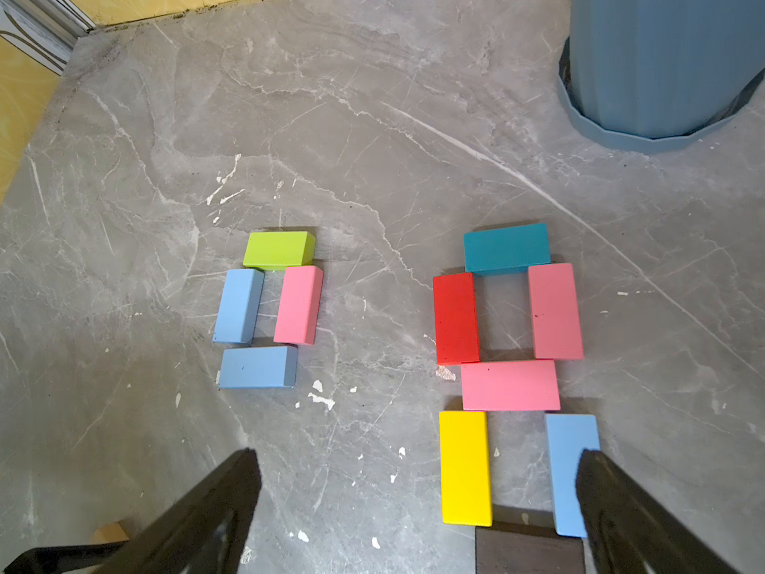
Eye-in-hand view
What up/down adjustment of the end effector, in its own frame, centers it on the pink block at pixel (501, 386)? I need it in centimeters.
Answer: 6.8 down
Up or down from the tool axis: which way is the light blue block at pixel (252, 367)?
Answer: down
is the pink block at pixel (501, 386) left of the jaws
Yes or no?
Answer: No
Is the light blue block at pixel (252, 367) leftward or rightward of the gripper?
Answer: left
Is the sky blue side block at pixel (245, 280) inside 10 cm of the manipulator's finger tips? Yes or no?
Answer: No
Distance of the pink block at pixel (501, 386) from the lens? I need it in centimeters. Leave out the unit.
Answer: 21.8
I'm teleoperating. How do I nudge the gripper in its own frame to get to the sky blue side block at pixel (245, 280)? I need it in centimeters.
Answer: 14.5 left / 4.6 down / 19.7 forward
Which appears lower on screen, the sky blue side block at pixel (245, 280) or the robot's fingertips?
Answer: The robot's fingertips
